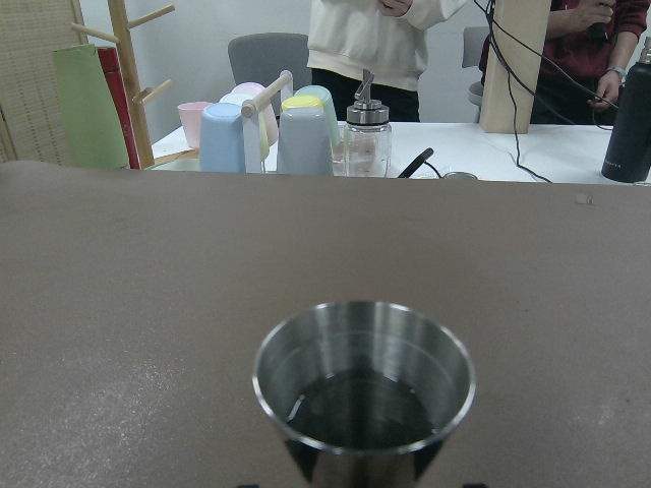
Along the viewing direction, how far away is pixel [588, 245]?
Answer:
15in
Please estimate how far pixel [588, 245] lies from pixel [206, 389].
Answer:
13in
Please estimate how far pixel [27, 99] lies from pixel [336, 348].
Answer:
61in
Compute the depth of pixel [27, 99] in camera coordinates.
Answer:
53in
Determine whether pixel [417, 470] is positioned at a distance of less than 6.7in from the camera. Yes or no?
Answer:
Yes
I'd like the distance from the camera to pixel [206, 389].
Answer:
10in
